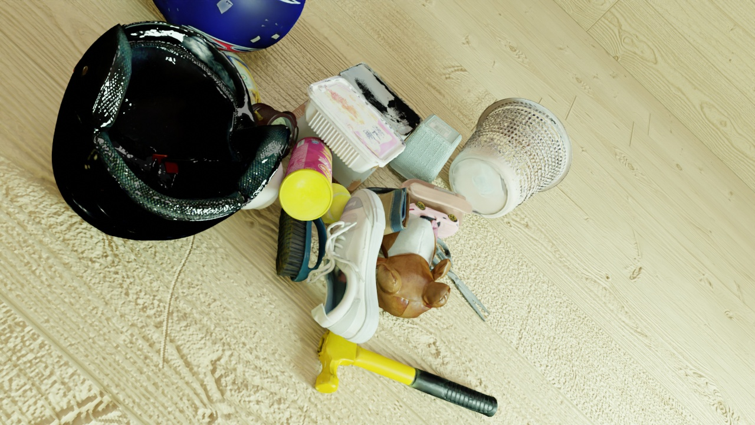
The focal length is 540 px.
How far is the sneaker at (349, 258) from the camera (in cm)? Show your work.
Edges: (360, 189), (350, 341)
Real size parallel to the image plane ~ 21.6 cm
Apparent size = sqrt((360 - 350)**2 + (341 - 189)**2) = 152 px
Distance from the camera = focal length * real size / apparent size = 540 * 21.6 / 152 = 76.7 cm
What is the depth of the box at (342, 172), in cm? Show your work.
Edges: (335, 182), (410, 107)
Real size parallel to the image plane ~ 19.7 cm
Apparent size = sqrt((410 - 335)**2 + (182 - 107)**2) = 106 px
Distance from the camera = focal length * real size / apparent size = 540 * 19.7 / 106 = 100.4 cm
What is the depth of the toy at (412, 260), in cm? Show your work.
Edges: (413, 215), (413, 318)
Real size parallel to the image plane ~ 16.4 cm
Apparent size = 318 - 215 = 103 px
Distance from the camera = focal length * real size / apparent size = 540 * 16.4 / 103 = 86.0 cm
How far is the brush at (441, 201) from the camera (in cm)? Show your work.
Edges: (402, 183), (470, 213)
Real size parallel to the image plane ~ 13.8 cm
Apparent size = sqrt((470 - 402)**2 + (213 - 183)**2) = 74 px
Distance from the camera = focal length * real size / apparent size = 540 * 13.8 / 74 = 100.7 cm
